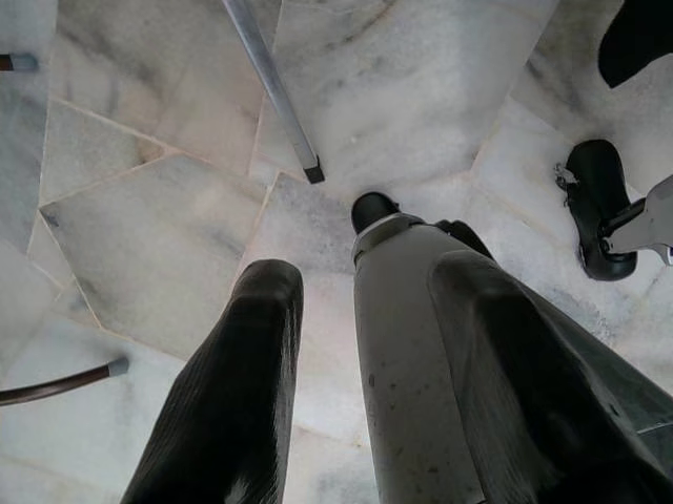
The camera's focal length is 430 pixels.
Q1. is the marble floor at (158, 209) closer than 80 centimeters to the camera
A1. Yes

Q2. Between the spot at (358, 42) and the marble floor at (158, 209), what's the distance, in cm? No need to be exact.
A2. Around 38 centimeters.

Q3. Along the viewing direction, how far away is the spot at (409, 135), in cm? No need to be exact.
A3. Estimated at 60 centimeters.

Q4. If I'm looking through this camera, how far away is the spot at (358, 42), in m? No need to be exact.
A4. Roughly 0.58 meters.

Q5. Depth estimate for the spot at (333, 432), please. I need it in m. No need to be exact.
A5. Close to 0.69 meters.

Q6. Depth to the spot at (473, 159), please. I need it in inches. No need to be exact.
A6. Somewhere near 24 inches.

